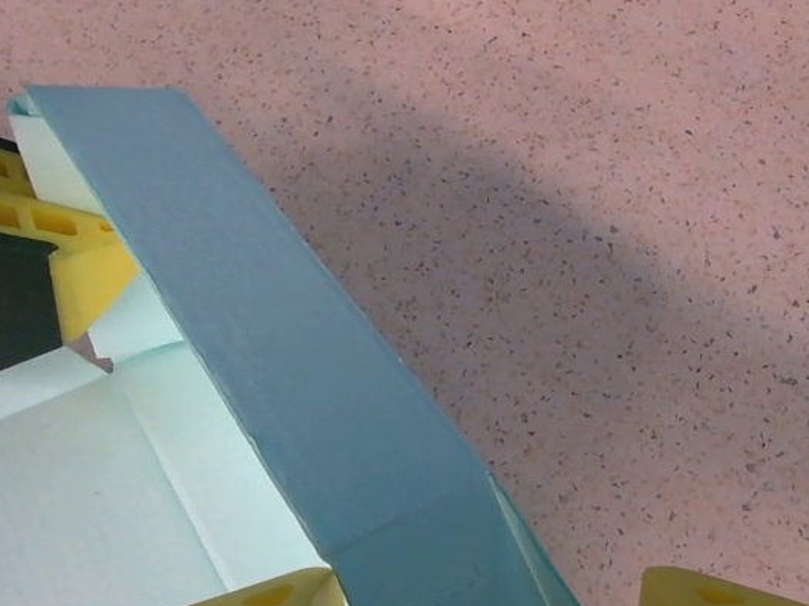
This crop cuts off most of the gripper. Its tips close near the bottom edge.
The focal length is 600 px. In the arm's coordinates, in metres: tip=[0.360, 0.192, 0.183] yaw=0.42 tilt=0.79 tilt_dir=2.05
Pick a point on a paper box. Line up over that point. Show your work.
Paper box: pixel (296, 383)
Spot straight below the gripper: (493, 594)
Offset right in the image ≈ -0.037 m
Offset up in the image ≈ 0.037 m
Image right, in the arm's axes = (cos(yaw), sin(yaw)) = (cos(0.42), sin(0.42)) = (0.913, 0.408)
Image up, in the arm's axes = (-sin(yaw), cos(yaw)) = (-0.408, 0.913)
Move = offset right × image right + offset up × image up = -0.037 × (0.913, 0.408) + 0.037 × (-0.408, 0.913) = (-0.049, 0.019) m
New position = tip + move = (0.360, 0.192) + (-0.049, 0.019) = (0.311, 0.211) m
Length of the move = √((-0.049)² + 0.019²) = 0.053 m
Lined up to begin with (within 0.02 m)? 0.053 ≥ 0.02, so no
